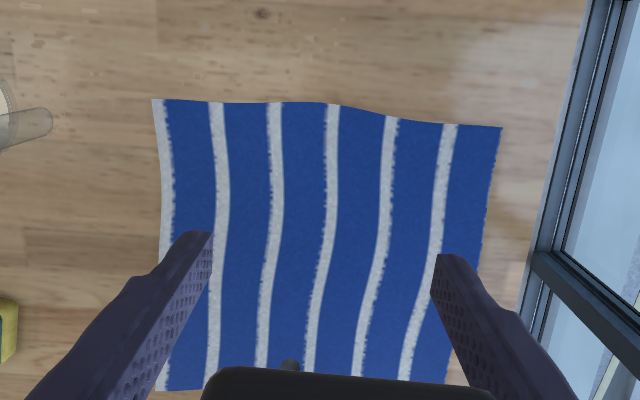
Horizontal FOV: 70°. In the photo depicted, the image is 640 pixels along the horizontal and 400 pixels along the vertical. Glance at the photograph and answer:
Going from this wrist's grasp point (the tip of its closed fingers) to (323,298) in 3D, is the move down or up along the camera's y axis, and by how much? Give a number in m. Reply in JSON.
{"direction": "down", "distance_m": 0.073}

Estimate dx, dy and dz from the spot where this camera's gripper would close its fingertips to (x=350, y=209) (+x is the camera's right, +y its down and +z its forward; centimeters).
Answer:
(2.7, -1.4, 24.8)

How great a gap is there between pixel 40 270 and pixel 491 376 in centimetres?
45.4

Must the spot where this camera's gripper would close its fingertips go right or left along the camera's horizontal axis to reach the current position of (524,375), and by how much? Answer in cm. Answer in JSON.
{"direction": "right", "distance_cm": 4.4}

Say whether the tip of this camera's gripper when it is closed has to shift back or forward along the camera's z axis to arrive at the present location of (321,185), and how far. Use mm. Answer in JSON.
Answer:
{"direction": "forward", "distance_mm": 242}

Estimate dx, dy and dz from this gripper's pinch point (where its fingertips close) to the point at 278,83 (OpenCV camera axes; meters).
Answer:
(-0.036, -0.122, 0.216)

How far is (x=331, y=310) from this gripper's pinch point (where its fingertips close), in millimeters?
294

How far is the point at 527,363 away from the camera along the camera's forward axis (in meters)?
0.105

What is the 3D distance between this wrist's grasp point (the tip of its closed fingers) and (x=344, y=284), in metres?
0.279

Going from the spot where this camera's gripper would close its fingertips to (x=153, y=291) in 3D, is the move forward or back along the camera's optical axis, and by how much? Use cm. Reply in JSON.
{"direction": "back", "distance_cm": 4.8}

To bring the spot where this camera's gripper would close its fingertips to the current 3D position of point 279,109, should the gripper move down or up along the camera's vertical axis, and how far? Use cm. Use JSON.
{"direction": "up", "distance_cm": 10.1}

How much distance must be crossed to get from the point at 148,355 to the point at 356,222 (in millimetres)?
323

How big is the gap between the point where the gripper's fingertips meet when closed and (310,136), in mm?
242

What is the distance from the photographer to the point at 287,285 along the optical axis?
1.443ft

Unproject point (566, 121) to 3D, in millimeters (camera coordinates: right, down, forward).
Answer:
(590, -188, 1085)

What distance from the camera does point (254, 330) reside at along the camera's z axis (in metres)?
0.455

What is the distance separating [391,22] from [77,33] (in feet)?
0.844

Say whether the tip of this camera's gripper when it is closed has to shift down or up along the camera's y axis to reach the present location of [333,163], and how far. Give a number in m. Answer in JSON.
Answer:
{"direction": "up", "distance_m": 0.056}

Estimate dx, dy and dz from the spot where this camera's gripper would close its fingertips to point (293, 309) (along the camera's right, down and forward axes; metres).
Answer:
(-0.027, 0.085, 0.281)

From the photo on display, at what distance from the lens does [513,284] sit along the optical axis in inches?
17.23
